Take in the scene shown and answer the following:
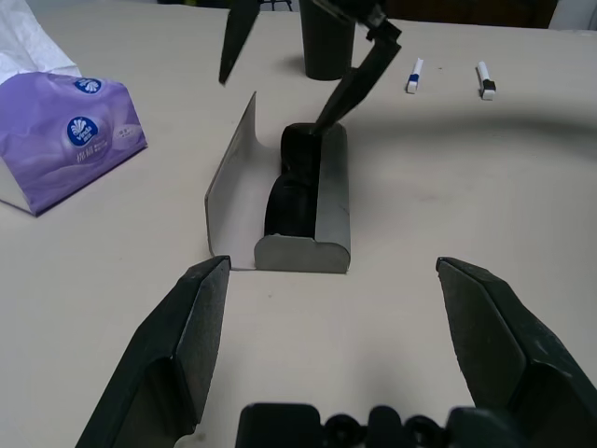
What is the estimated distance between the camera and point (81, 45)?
0.662 meters

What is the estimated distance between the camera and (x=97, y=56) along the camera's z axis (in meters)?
0.603

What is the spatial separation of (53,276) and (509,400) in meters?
0.256

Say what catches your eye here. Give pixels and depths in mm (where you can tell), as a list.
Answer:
- blue cap [414, 77]: 437 mm
- dark cap [485, 81]: 419 mm
- grey glasses case [332, 204]

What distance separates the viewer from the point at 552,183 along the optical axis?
0.284m

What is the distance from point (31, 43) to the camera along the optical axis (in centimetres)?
30.0

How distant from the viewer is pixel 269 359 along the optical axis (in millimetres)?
183

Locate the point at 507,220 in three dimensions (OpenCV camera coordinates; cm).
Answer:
(14.5, -0.4, 25.4)

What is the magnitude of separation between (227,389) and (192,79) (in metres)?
0.441

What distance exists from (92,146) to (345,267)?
23.3cm

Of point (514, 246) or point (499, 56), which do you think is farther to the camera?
point (499, 56)

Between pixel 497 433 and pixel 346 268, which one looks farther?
pixel 346 268

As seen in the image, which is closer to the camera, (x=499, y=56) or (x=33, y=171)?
(x=33, y=171)

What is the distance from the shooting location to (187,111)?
418 mm

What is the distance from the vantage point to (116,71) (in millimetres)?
537

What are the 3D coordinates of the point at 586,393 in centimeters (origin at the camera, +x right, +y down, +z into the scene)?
(5.1, 3.0, 6.5)

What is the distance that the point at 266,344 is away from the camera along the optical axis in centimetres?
19.0

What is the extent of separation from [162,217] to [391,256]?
16.8cm
